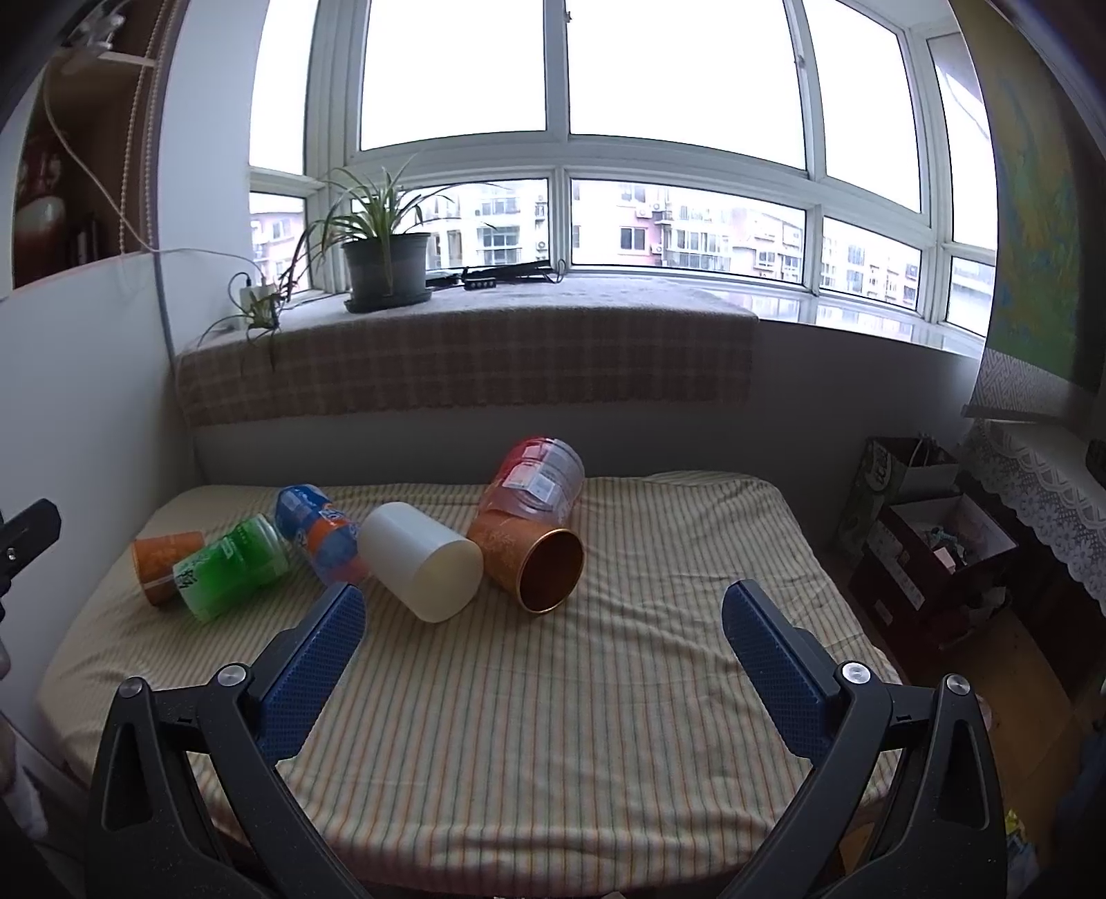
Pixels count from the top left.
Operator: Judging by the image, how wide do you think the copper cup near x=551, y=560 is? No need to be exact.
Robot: 0.06 m
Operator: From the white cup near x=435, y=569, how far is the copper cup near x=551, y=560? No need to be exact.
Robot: 0.10 m
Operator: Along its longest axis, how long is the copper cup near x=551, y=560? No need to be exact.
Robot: 0.10 m
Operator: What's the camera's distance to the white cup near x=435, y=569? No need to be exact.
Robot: 0.30 m
